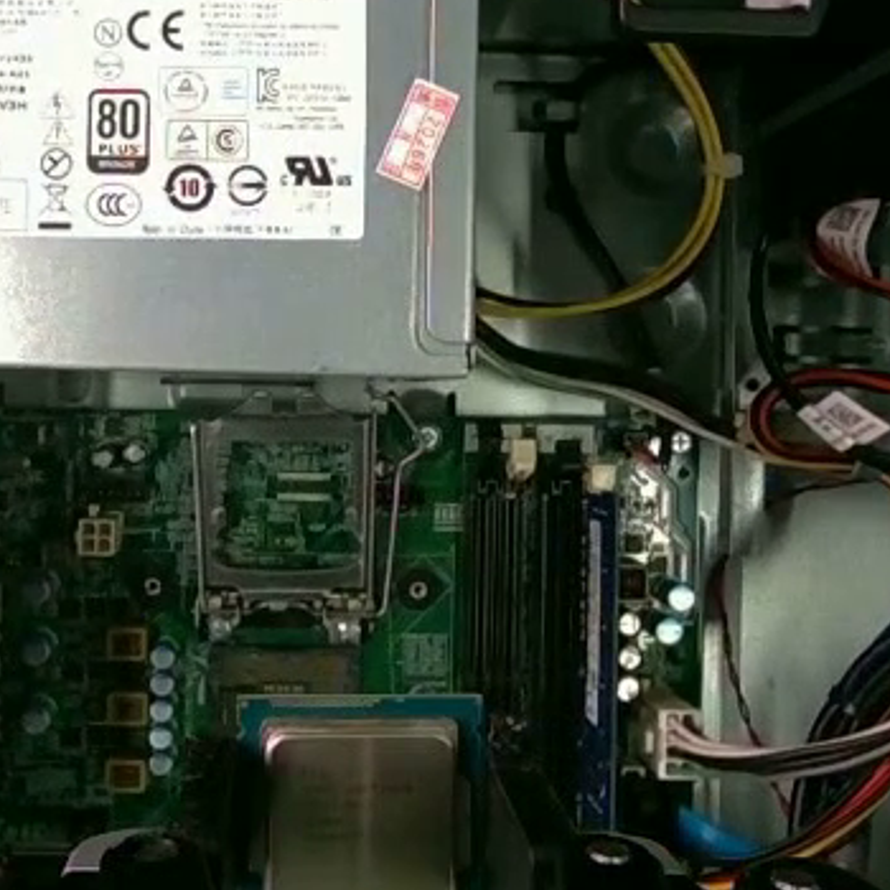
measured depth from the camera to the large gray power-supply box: 144 millimetres
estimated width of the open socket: 48 millimetres
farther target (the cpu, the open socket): the open socket
